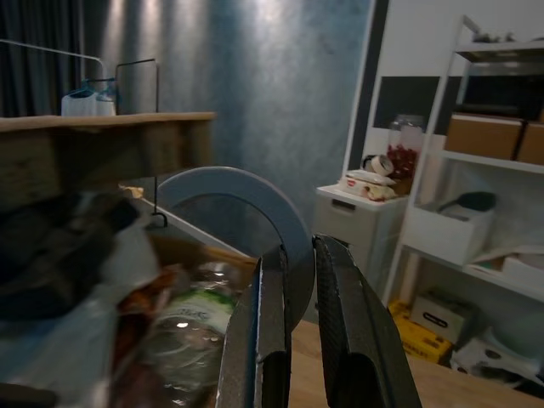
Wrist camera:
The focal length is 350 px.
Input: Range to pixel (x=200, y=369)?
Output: Depth: 0.193 metres.
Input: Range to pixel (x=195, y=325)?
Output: Depth: 0.219 metres.
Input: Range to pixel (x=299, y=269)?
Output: Depth: 0.101 metres.
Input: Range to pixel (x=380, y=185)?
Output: Depth: 1.281 metres.
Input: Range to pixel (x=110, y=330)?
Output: Depth: 0.200 metres.
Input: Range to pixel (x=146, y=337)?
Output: Depth: 0.207 metres.
